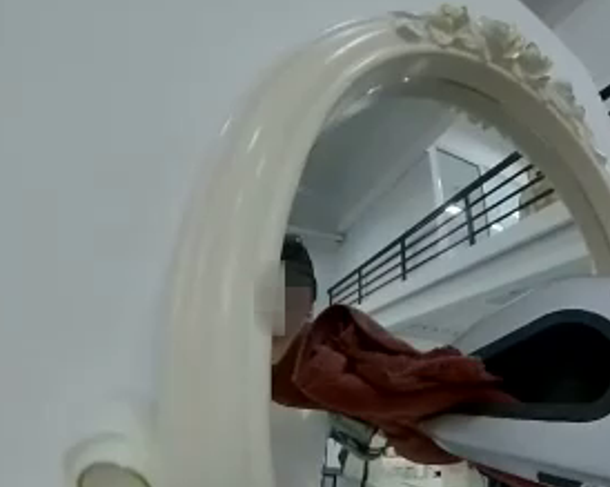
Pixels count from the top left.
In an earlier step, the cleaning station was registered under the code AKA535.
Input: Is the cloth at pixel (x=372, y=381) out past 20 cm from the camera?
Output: nope
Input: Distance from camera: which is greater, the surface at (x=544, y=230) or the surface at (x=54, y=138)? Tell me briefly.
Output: The surface at (x=544, y=230), by depth.
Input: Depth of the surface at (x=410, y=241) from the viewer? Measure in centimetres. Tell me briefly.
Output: About 517.9 cm from the camera.
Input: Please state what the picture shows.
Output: The picture shows a mirror in a glossy cream frame, reflecting a reddish-brown cloth, a white and black device, and a dark railing on an upper level.
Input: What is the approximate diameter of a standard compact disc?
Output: A standard compact disc is approximately 12 centimetres in diameter.
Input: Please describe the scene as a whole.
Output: A mirror with a cream frame, decorated with moulded flowers at the top, stands out against a pale, plain background. Its reflection includes a bunched reddish-brown cloth beside a white and black object, along with part of a person whose face is blurred. An upper level with a dark horizontal-bar railing is also visible in the reflection.
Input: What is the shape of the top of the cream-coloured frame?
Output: A rounded arch
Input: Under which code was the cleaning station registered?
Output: The cleaning station was registered under the code AKA535.
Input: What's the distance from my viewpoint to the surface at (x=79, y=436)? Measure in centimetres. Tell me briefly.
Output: 10.0 cm from the camera.
